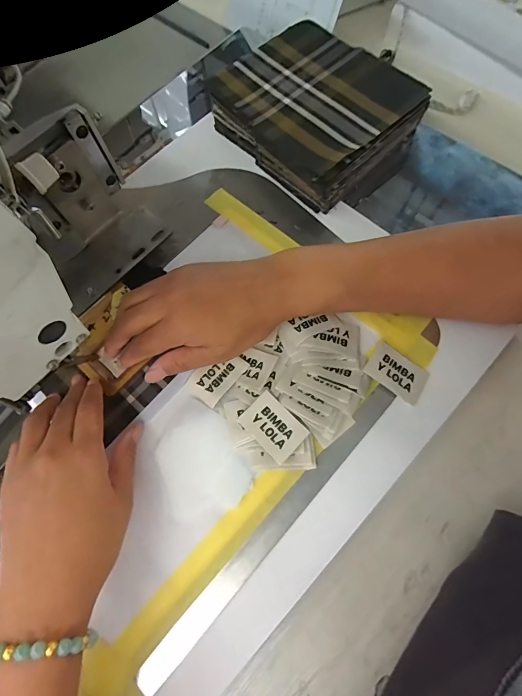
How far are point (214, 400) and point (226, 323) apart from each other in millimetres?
69

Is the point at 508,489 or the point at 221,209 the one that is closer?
the point at 508,489

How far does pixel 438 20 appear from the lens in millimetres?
429

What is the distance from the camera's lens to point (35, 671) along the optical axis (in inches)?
7.77

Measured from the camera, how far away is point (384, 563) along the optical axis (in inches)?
11.42

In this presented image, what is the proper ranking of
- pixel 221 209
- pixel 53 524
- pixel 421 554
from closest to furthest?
pixel 53 524
pixel 421 554
pixel 221 209

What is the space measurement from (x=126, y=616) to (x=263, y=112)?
441 millimetres

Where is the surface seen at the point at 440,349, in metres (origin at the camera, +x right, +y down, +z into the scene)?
(0.154, 0.001, 0.322)

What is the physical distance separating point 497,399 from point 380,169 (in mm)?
257

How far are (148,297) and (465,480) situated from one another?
0.293 metres

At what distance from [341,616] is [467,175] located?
41.4cm

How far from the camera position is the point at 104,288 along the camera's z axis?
1.144 ft

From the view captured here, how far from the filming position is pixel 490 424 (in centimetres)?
31.7

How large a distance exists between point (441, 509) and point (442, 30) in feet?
1.709

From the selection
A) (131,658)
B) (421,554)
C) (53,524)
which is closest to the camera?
(53,524)

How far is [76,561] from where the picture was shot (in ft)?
0.725

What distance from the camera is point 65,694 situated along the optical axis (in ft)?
0.671

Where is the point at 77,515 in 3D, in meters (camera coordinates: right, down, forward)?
(-0.113, 0.103, 0.232)

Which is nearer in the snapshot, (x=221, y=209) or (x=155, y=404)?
(x=155, y=404)

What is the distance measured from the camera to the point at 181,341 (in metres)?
0.288

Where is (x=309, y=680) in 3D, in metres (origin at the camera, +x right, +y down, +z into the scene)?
(0.035, 0.237, 0.267)

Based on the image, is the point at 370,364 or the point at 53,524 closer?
the point at 53,524

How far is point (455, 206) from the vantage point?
369 mm
